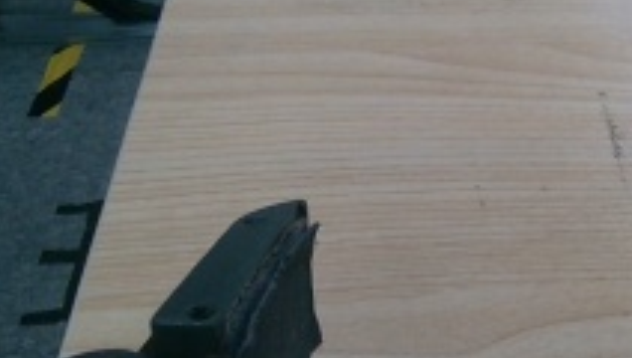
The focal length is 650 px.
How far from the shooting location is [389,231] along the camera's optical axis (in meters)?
0.175

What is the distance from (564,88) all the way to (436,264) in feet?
0.266

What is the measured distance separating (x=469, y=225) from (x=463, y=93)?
53mm

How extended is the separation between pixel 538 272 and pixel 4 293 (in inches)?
35.42

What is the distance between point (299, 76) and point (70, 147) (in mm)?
944

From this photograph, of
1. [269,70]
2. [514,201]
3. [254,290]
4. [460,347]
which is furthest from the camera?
[269,70]

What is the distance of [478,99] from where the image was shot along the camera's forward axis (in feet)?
0.671

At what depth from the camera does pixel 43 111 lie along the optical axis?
115.6 cm

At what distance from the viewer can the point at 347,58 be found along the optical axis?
0.226 meters

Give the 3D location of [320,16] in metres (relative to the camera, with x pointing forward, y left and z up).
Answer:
(0.242, -0.003, 0.059)

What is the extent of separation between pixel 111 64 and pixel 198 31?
1.029 m

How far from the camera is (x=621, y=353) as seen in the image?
14.2 cm

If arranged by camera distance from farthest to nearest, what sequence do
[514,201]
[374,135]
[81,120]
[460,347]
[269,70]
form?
[81,120], [269,70], [374,135], [514,201], [460,347]

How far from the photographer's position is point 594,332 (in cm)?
14.7

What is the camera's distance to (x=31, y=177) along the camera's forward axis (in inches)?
41.73

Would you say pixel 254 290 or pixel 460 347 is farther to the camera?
pixel 460 347

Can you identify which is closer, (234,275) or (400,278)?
(234,275)

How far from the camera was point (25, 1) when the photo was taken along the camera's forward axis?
136.7 centimetres

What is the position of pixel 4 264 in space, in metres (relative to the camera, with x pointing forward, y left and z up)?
(0.959, 0.414, -0.117)

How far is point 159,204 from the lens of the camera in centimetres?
19.2

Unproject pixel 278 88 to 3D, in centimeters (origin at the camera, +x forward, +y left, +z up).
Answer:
(21.9, 1.1, 2.9)

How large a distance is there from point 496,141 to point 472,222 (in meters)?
0.032

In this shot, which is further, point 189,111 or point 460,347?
point 189,111
